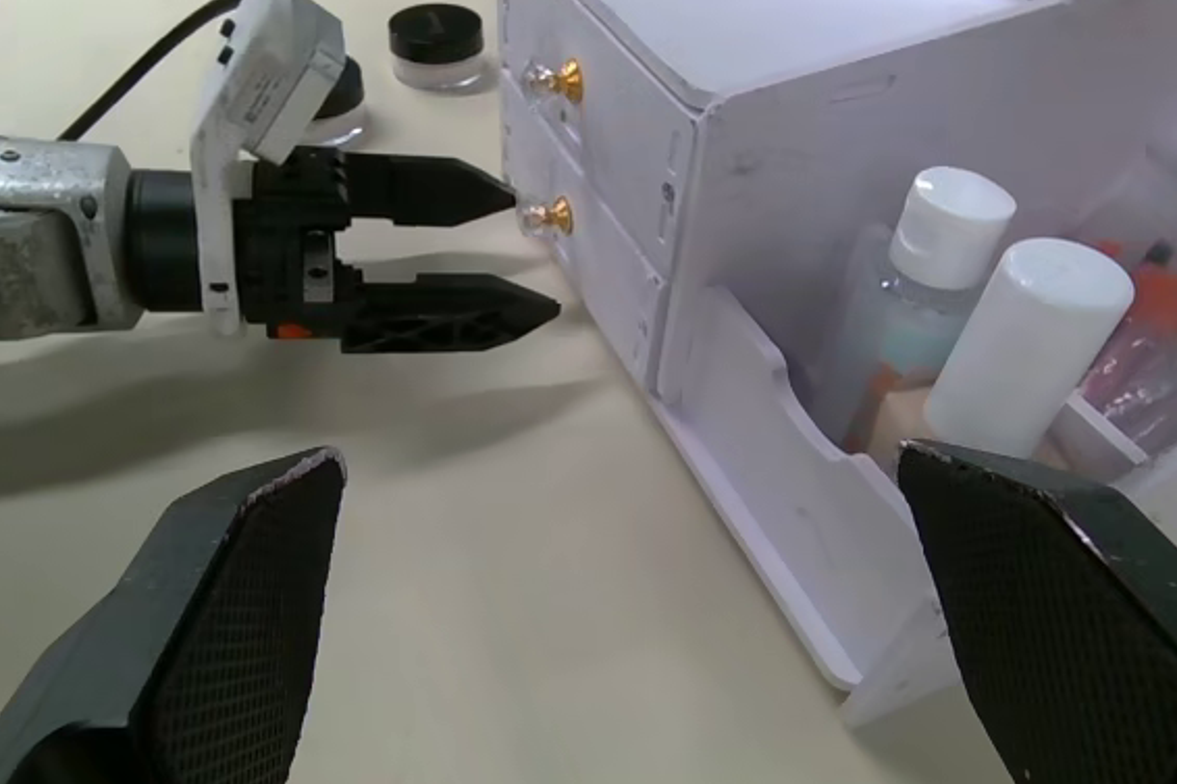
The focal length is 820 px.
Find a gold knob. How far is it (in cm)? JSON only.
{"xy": [564, 82], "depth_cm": 26.1}
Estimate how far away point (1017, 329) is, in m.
0.164
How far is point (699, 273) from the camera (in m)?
0.236
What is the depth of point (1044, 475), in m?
0.080
